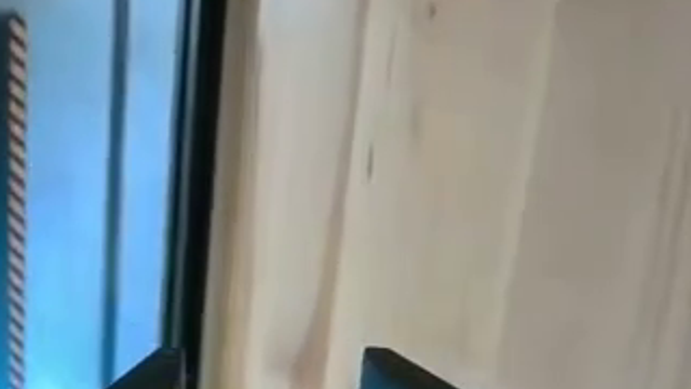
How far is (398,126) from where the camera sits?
335 millimetres

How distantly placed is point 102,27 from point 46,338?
1054 millimetres

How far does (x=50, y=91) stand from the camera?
2113mm

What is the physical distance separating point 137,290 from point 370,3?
1683 mm

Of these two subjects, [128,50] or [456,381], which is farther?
[128,50]

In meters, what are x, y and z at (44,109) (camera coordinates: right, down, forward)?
(-0.964, -0.280, 2.148)

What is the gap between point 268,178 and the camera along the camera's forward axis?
0.385 meters

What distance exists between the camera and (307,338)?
37.3cm

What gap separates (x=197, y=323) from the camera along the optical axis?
420mm

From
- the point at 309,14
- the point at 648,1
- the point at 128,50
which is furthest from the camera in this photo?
the point at 128,50

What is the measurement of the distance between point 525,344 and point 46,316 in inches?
87.39

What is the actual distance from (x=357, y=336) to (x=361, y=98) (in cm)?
11.7

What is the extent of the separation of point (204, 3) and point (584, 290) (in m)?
0.245

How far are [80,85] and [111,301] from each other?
647 mm

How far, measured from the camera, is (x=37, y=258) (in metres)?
2.218

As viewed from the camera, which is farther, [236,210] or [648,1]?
[236,210]

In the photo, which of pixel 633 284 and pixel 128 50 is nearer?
pixel 633 284

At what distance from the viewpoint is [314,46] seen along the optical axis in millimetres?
362

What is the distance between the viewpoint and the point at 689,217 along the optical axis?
266mm

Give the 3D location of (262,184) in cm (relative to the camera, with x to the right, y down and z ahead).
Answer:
(-4.7, -0.5, 38.8)

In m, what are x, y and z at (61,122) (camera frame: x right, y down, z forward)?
(-0.879, -0.230, 2.085)

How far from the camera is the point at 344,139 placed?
0.353 m

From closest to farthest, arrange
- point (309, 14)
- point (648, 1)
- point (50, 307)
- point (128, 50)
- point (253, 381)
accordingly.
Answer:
point (648, 1)
point (309, 14)
point (253, 381)
point (128, 50)
point (50, 307)
